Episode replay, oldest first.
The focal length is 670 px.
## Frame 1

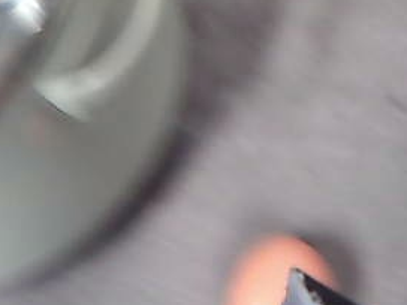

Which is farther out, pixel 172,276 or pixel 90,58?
pixel 172,276
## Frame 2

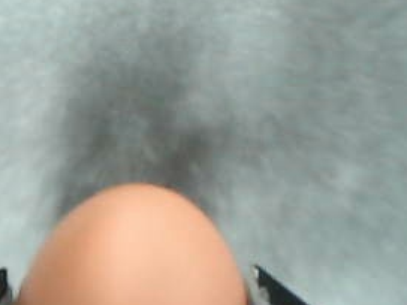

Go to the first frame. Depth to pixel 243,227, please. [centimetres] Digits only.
34.1
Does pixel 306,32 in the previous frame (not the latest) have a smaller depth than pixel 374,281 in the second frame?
No.
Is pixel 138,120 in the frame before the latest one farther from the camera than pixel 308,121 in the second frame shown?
Yes.
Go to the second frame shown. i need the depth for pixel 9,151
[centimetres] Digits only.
14.7
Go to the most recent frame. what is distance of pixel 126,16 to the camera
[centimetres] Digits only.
14.5
